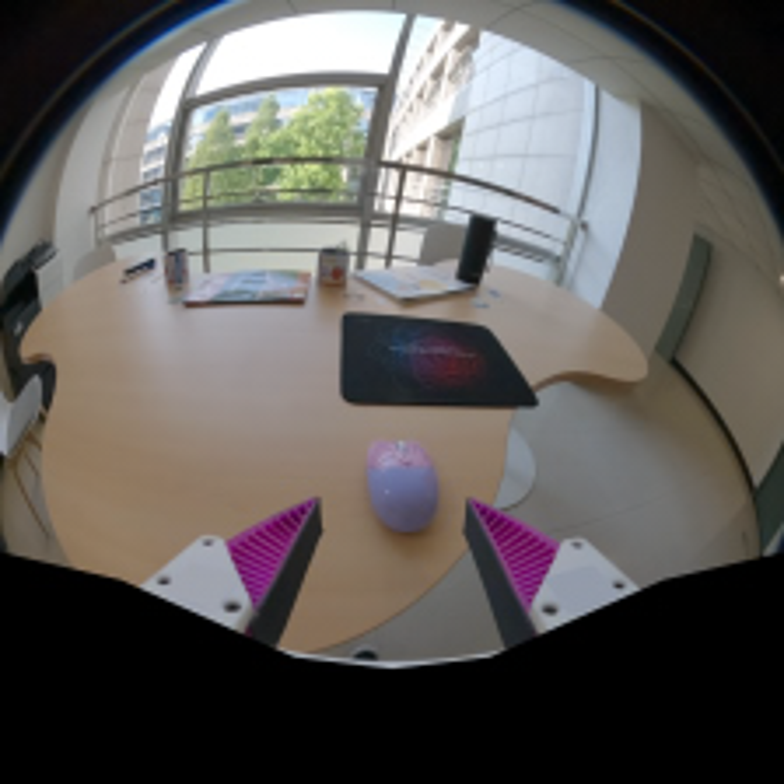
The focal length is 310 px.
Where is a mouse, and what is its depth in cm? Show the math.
Position in the image: (400, 477)
Edge pixels: (369, 486), (435, 486)
Size in the image = 435 - 369 = 66 px
Physical size ≈ 5.9 cm
Depth = focal length * physical size / size in the image = 310 * 5.9 / 66 = 27.7 cm
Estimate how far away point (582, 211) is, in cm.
166.0
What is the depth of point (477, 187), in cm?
161.1
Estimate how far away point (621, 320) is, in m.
1.680
